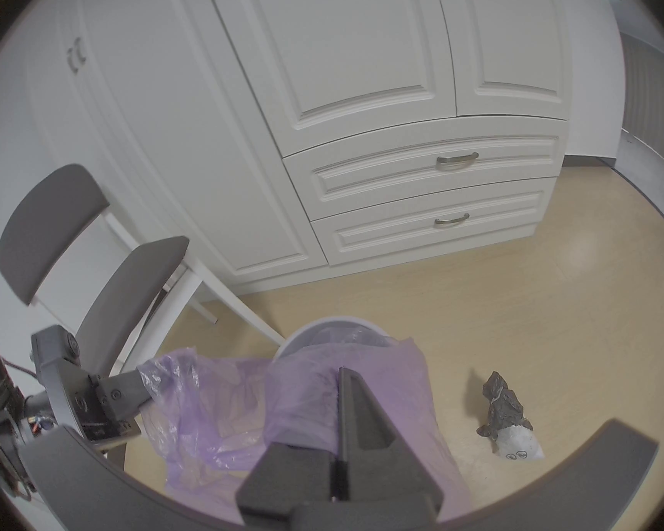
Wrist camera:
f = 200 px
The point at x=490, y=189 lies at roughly 441 millimetres from the camera.
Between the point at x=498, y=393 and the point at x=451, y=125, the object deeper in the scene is the point at x=451, y=125.
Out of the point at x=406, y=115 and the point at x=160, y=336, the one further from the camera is the point at x=406, y=115.
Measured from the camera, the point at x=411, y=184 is 450 millimetres away.
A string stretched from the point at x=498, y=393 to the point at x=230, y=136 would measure 760 millimetres.
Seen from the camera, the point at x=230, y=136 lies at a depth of 362 millimetres.
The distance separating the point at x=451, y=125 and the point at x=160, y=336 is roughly 709 millimetres.
